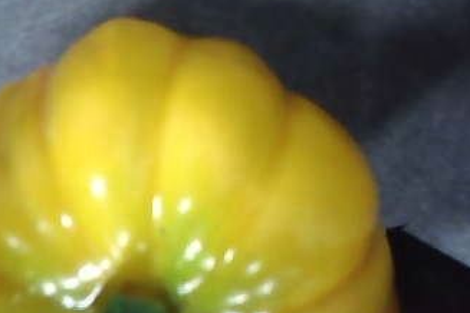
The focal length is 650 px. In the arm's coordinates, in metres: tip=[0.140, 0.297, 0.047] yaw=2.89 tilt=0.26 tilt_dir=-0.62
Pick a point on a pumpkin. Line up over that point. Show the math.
Pumpkin: at (167, 230)
Where the gripper would land: (147, 252)
Error right in the image: about 0.009 m
Error up in the image: about 0.019 m
Image right, in the arm's axes = (cos(yaw), sin(yaw)) = (cos(2.89), sin(2.89)) = (-0.969, 0.249)
Image up, in the arm's axes = (-sin(yaw), cos(yaw)) = (-0.249, -0.969)
Move = error right * image right + error up * image up = 0.009 * (-0.969, 0.249) + 0.019 * (-0.249, -0.969) = (-0.013, -0.016) m
Goal = tip + move = (0.140, 0.297) + (-0.013, -0.016) = (0.127, 0.281) m
Distance to move = sqrt((-0.013)^2 + (-0.016)^2) = 0.021 m
Lined up before moving (within 0.02 m)? 0.021 >= 0.02, so no
